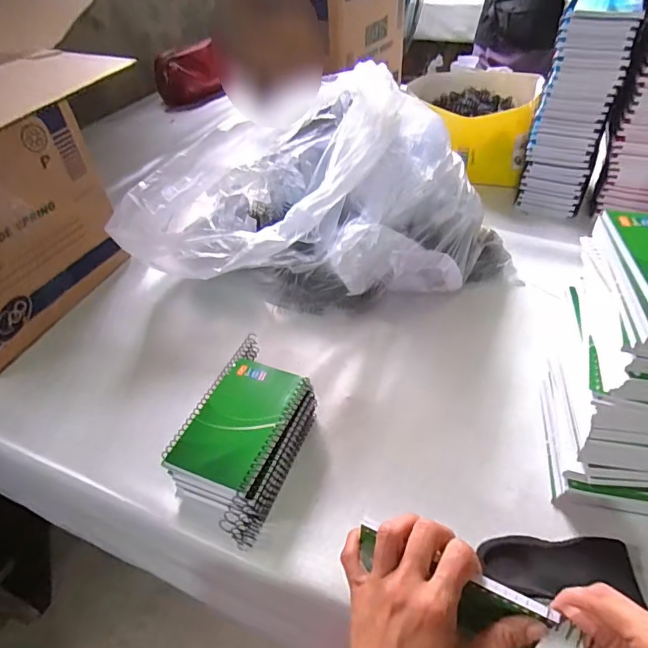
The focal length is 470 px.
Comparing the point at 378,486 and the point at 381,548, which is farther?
the point at 378,486

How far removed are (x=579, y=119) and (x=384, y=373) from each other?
0.471m

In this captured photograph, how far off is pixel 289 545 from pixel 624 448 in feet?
0.891

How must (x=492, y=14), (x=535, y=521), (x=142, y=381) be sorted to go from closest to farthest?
(x=535, y=521)
(x=142, y=381)
(x=492, y=14)

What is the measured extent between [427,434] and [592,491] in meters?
0.150

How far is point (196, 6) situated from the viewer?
1.493 metres

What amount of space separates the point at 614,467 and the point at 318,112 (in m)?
0.555

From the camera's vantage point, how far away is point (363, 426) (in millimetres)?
487

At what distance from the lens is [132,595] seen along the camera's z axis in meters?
1.052

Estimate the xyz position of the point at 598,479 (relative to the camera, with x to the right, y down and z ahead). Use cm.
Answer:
(21.3, 12.1, 36.4)

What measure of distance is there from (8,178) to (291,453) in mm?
450

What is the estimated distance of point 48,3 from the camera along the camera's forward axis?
0.782 m

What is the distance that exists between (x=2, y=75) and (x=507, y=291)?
634 millimetres

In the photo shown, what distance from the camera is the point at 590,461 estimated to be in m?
0.353

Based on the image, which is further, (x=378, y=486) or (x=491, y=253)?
(x=491, y=253)

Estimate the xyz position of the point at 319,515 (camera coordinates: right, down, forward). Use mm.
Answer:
(-4, 169, 413)

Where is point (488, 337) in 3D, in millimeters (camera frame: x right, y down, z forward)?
(190, 16, 542)

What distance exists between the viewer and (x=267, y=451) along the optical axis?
0.406 meters

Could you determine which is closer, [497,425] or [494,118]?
[497,425]

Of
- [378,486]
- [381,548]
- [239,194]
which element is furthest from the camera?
[239,194]

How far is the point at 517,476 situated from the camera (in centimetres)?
42.6

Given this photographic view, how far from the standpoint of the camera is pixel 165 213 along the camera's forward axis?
582 mm

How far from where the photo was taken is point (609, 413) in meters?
0.321
